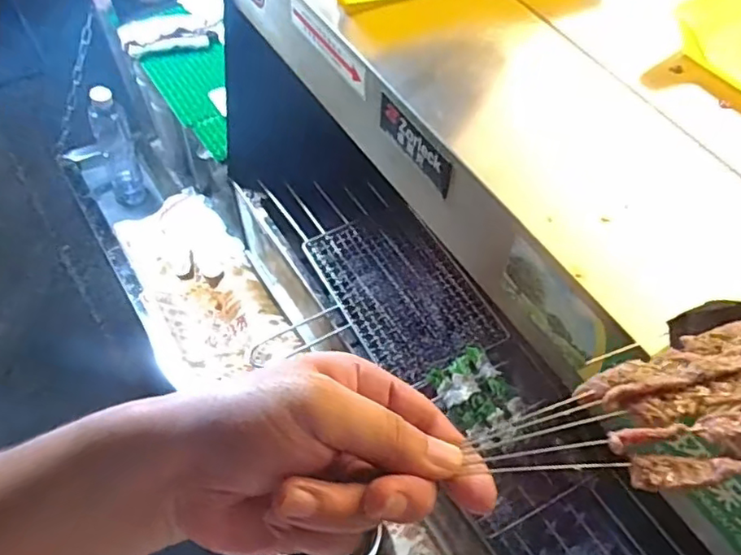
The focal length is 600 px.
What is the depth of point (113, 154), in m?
1.056
